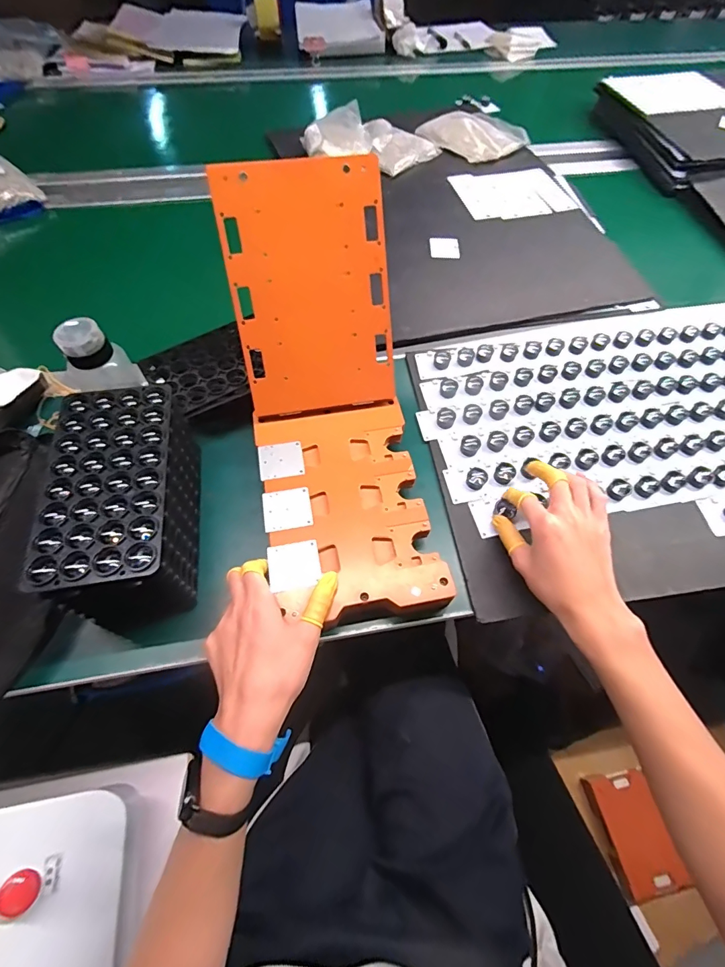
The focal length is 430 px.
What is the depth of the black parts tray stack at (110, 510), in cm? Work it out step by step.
Endpoints: (120, 389), (120, 634)
Actual size: about 23.5 cm
Apparent size = 634 - 389 = 245 px
Distance from the camera = focal length * actual size / apparent size = 430 * 23.5 / 245 = 41.2 cm
